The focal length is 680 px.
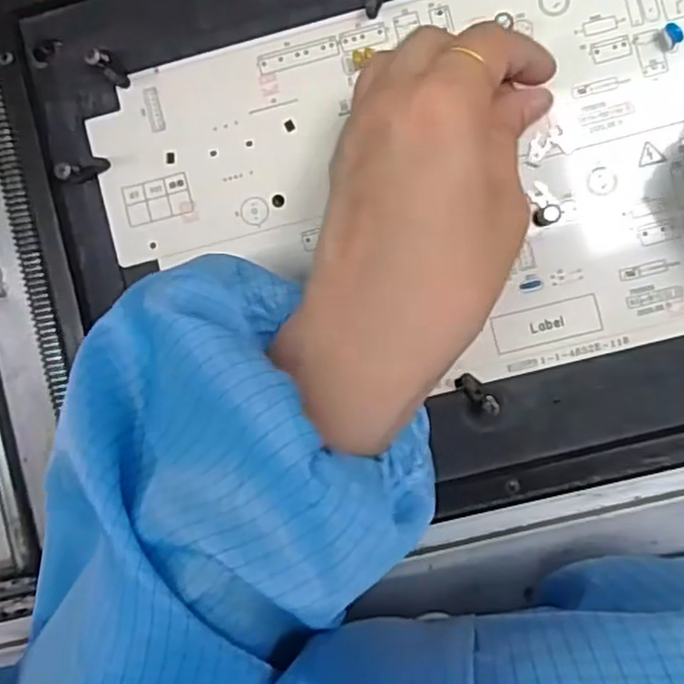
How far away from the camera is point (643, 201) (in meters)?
0.28

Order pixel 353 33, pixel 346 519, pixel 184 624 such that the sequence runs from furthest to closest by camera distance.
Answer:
pixel 353 33 → pixel 184 624 → pixel 346 519

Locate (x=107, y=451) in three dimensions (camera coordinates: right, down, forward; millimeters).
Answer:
(-80, 36, 244)

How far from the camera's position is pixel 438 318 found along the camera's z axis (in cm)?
20.2

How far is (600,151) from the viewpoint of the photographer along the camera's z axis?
28.3cm

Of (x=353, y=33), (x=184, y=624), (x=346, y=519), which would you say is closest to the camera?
(x=346, y=519)

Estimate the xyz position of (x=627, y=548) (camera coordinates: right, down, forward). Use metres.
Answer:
(0.120, 0.085, 0.292)

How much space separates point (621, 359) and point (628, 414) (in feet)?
0.08

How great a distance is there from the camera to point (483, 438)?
0.996 feet

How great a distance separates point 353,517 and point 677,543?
176 millimetres

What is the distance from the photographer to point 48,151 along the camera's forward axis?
305 mm

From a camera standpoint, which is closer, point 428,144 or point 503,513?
point 428,144

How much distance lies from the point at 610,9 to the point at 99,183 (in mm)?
242

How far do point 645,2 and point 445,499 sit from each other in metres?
0.23

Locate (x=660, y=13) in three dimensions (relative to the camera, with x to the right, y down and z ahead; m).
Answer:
(0.139, -0.143, 0.272)

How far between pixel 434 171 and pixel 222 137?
14.5 centimetres

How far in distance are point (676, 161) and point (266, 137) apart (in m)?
0.18

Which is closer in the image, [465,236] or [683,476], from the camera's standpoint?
[465,236]

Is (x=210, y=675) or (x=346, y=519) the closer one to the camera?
(x=346, y=519)

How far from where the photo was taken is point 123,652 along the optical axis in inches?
8.85

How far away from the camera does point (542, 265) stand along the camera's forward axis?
0.29m

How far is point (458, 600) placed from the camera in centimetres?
30.4

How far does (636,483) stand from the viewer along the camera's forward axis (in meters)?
0.29
